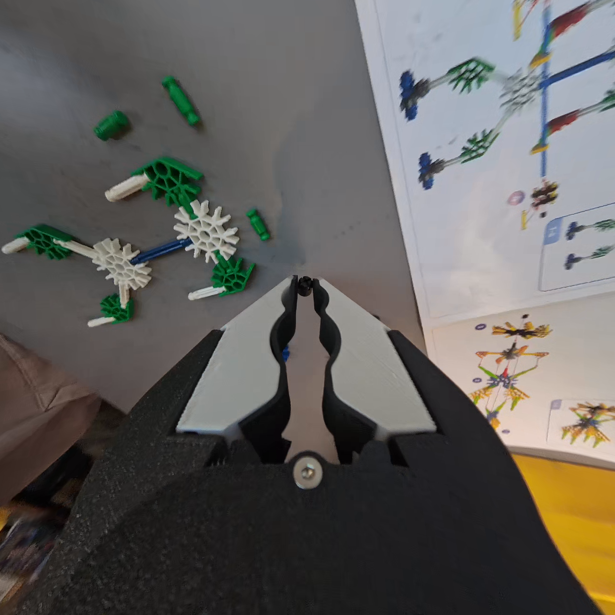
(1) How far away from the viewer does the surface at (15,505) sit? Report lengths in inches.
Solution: about 27.5 inches
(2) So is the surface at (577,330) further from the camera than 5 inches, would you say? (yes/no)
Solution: yes
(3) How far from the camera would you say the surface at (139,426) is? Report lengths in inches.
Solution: about 2.5 inches
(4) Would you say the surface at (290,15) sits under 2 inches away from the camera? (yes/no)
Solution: no
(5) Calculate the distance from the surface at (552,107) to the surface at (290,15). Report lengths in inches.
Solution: about 4.2 inches
